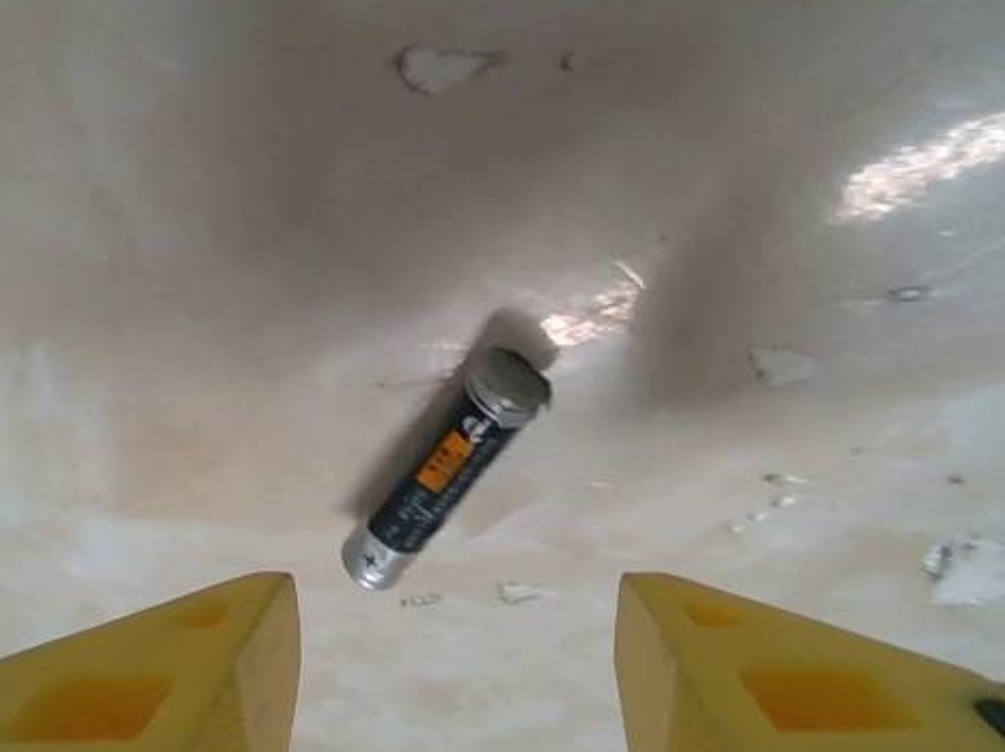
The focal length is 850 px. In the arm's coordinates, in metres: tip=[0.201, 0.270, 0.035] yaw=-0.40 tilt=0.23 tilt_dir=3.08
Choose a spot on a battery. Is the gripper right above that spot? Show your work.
Battery: at (503, 397)
Where the gripper would land: (491, 485)
Error right in the image ~ 0.001 m
Error up in the image ~ 0.016 m
Image right, in the arm's axes = (cos(yaw), sin(yaw)) = (cos(-0.40), sin(-0.40)) = (0.921, -0.389)
Image up, in the arm's axes = (-sin(yaw), cos(yaw)) = (0.389, 0.921)
Move = error right * image right + error up * image up = 0.001 * (0.921, -0.389) + 0.016 * (0.389, 0.921) = (0.007, 0.014) m
New position = tip + move = (0.201, 0.270) + (0.007, 0.014) = (0.208, 0.284) m
Distance to move = sqrt(0.007**2 + 0.014**2) = 0.016 m
Lined up (within 0.02 m)? 0.016 < 0.02, so yes
